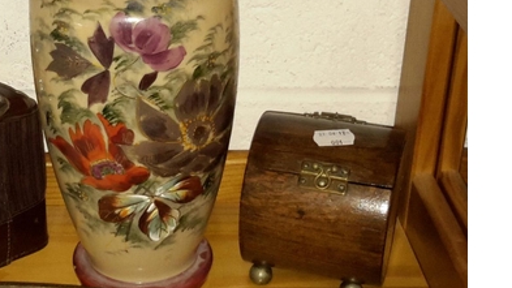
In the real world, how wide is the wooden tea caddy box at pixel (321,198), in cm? 10.6 cm.
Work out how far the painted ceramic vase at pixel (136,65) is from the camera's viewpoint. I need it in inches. 31.1 in.
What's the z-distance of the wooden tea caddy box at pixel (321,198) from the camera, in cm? 86.5 cm.
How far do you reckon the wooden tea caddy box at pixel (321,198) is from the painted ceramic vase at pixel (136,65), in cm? 16.2 cm.
